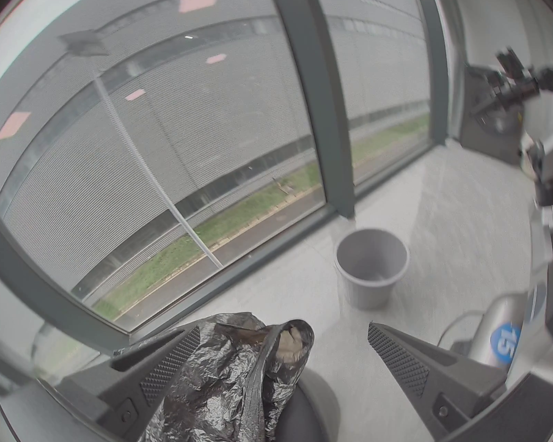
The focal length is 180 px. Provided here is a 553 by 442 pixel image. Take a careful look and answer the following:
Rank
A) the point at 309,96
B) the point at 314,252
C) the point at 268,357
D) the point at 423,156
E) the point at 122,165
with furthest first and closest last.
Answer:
the point at 423,156 > the point at 314,252 > the point at 309,96 > the point at 122,165 > the point at 268,357

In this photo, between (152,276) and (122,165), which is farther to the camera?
(152,276)

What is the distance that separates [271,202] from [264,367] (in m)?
0.76

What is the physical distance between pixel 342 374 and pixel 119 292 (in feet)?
3.30

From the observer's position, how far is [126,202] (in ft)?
1.82

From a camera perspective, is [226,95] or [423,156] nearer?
[226,95]

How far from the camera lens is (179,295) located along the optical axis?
32.20 inches

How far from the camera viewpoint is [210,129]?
608 millimetres

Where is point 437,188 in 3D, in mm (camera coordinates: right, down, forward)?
(1033, -235, 897)

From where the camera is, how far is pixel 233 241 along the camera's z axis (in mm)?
857

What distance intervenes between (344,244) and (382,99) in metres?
1.03

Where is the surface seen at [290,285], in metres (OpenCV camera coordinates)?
(0.063, 0.285, 0.752)

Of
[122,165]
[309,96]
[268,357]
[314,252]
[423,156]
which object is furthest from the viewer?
[423,156]

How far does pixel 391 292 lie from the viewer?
57.3 centimetres

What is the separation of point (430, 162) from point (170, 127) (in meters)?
1.72

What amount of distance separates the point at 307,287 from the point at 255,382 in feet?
2.03

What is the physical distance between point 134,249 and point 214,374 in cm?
71.3

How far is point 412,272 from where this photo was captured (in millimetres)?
596

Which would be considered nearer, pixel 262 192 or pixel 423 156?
pixel 262 192

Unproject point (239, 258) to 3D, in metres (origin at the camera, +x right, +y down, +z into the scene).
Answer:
(-0.195, 0.197, 0.907)

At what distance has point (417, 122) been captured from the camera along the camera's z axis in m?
1.17

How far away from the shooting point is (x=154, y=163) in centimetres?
55.9

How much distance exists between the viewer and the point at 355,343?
19.11 inches
